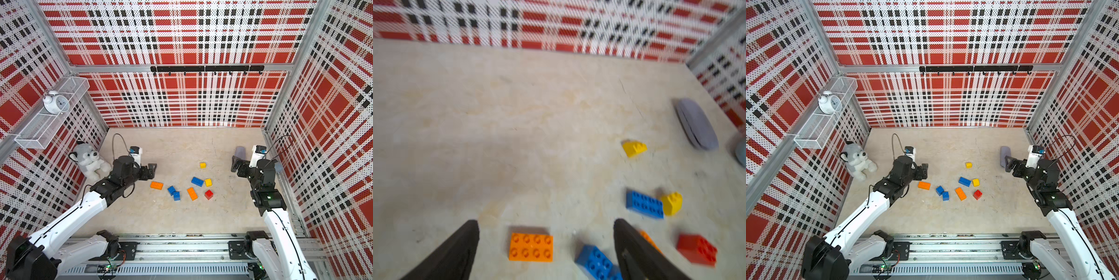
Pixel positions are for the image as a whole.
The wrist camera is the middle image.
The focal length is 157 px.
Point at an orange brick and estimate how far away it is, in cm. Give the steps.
Pixel: (531, 247)
Edges: (509, 246), (553, 248)
Span in the image = √((553 − 509)² + (248 − 246)²) = 44 px
Physical span ≈ 6.4 cm
Distance from the camera = focal length × physical span / span in the image = 157 × 6.4 / 44 = 22.8 cm
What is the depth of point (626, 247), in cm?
8.0
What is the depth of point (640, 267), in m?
0.070
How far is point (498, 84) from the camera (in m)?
0.388
